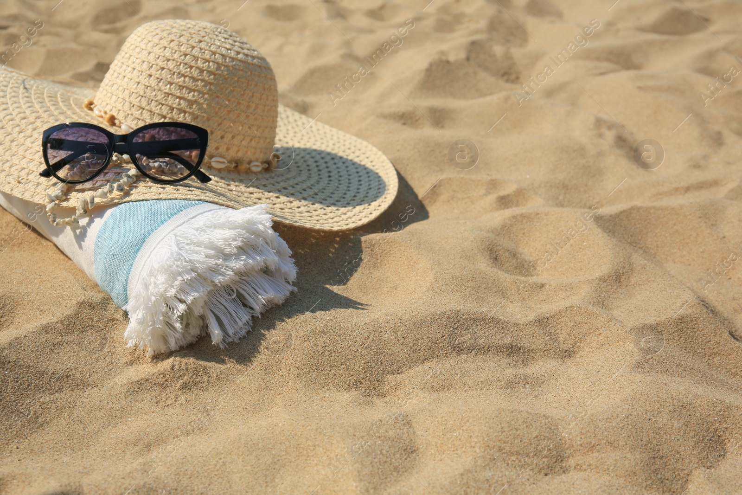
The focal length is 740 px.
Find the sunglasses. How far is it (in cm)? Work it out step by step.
Position in the image: (139, 144)
Edges: (43, 151), (205, 151)
Size in the image = 205 - 43 = 162 px
Actual size ≈ 14.4 cm
Distance from the camera = focal length * actual size / size in the image = 740 * 14.4 / 162 = 65.8 cm
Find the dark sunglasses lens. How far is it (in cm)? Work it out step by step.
Position in the image: (167, 151)
Edges: (131, 149), (200, 154)
Size in the image = sqrt((200 - 131)^2 + (154 - 149)^2) = 69 px
Actual size ≈ 6.2 cm
Distance from the camera = focal length * actual size / size in the image = 740 * 6.2 / 69 = 66.5 cm
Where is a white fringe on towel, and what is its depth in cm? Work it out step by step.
Position in the image: (208, 280)
Edges: (124, 337), (277, 236)
Size in the image = sqrt((277 - 124)^2 + (337 - 236)^2) = 183 px
Actual size ≈ 15.1 cm
Distance from the camera = focal length * actual size / size in the image = 740 * 15.1 / 183 = 61.1 cm
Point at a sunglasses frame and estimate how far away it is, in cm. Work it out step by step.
Position in the image: (124, 148)
Edges: (42, 148), (206, 151)
Size in the image = sqrt((206 - 42)^2 + (151 - 148)^2) = 164 px
Actual size ≈ 14.5 cm
Distance from the camera = focal length * actual size / size in the image = 740 * 14.5 / 164 = 65.4 cm
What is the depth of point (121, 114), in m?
0.720
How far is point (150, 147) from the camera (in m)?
0.665
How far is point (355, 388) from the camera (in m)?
0.596
